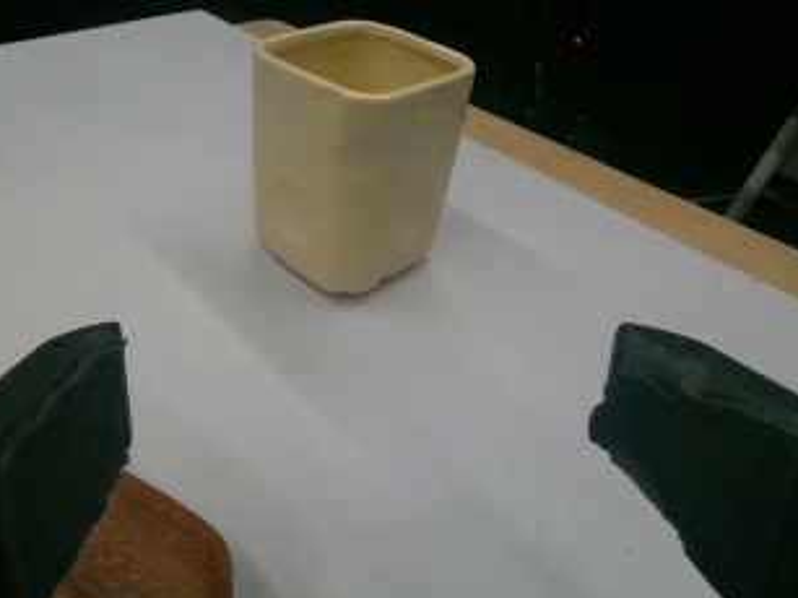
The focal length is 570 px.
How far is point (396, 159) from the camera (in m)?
0.243
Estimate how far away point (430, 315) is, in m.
0.291
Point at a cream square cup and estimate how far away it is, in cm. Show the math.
Position in the image: (347, 214)
Edge pixels: (256, 157), (453, 157)
Span in the image = 453 - 256 = 197 px
True span ≈ 9.5 cm
Depth = focal length * true span / span in the image = 570 * 9.5 / 197 = 27.5 cm
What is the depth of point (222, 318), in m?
0.281
